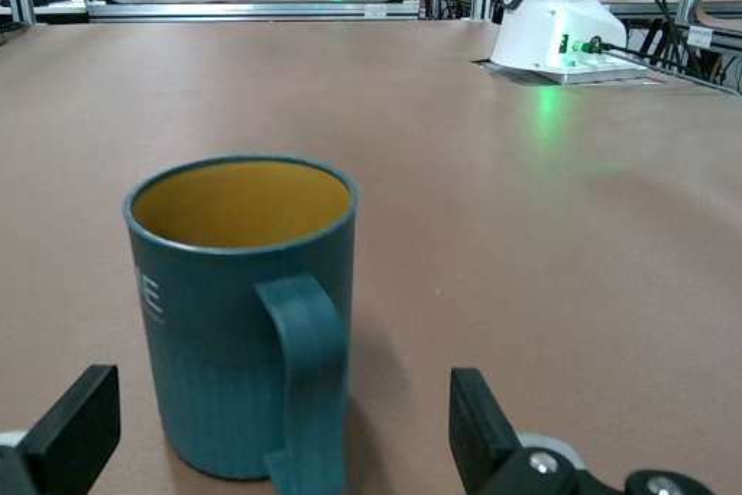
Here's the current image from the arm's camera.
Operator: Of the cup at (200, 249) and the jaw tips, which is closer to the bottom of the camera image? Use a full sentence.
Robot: The jaw tips are nearer the bottom of the camera image than the cup at (200, 249).
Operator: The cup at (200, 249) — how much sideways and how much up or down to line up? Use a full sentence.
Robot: Aiming the tool tip at the cup at (200, 249) without moving forward requires 2.5 cm left and 3.8 cm up.
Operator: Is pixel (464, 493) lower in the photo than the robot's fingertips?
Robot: Yes.
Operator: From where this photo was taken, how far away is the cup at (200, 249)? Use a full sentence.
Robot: Seen from the camera, the cup at (200, 249) lies at a depth of 16.2 cm.
